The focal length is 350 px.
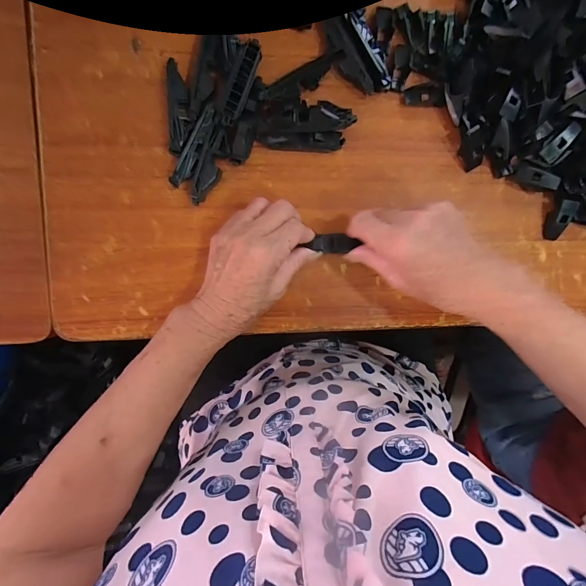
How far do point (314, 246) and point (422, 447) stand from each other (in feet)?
0.613

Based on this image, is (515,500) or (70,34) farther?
(70,34)

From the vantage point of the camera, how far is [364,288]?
0.349m

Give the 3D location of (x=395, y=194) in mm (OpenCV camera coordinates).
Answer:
(102, -98, 342)

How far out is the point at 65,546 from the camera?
239 mm

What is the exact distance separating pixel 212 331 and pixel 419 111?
0.290 metres

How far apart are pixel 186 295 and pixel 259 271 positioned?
0.093 meters

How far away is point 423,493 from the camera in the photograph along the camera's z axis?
19.5 centimetres

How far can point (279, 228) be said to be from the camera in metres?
0.285

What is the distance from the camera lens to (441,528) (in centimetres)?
17.7

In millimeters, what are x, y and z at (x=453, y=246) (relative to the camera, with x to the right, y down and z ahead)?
(126, -36, 270)

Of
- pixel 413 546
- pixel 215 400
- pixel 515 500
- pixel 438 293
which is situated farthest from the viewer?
pixel 215 400

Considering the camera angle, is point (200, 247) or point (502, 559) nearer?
point (502, 559)

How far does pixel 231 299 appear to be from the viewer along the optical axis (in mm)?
286

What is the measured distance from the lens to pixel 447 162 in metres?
0.350

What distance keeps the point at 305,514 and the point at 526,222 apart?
349 millimetres

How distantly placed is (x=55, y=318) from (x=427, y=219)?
0.341 meters

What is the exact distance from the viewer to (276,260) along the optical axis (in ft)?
0.919

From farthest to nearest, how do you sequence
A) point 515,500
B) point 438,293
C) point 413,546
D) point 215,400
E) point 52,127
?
point 215,400, point 52,127, point 438,293, point 515,500, point 413,546

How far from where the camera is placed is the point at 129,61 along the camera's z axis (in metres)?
0.312

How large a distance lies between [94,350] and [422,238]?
65.8cm

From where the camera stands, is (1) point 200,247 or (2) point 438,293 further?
(1) point 200,247

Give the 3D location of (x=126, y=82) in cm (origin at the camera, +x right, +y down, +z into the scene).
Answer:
(-15.1, -19.1, 31.3)
